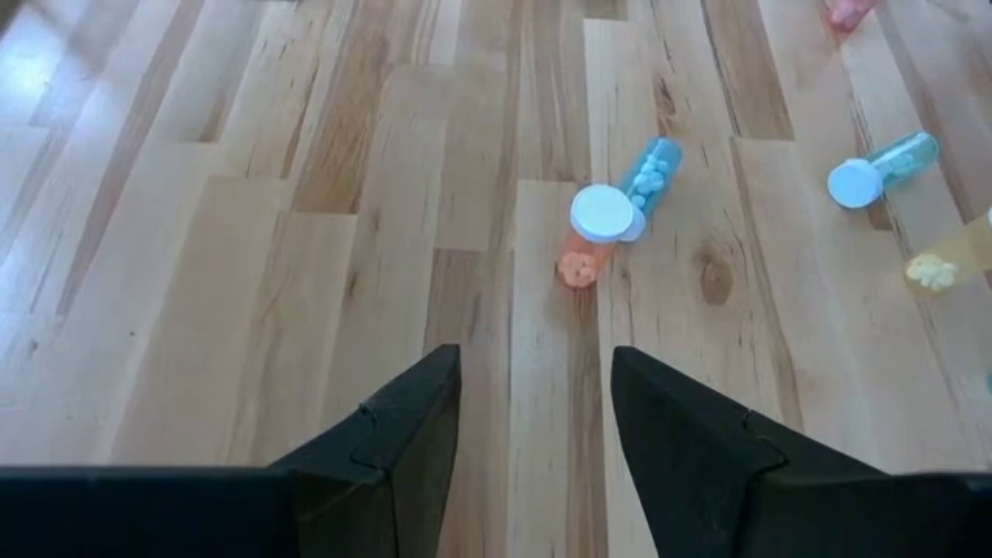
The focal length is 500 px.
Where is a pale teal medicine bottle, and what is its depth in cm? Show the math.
Position in the image: (862, 177)
Edges: (831, 196), (938, 142)
Apparent size = sqrt((938 - 831)**2 + (196 - 142)**2) = 120 px
True size ~ 7.0 cm
Distance from the camera = focal length * true size / apparent size = 500 * 7.0 / 120 = 29.2 cm
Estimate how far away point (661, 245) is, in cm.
28.0
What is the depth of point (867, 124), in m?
0.325
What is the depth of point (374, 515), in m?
0.050
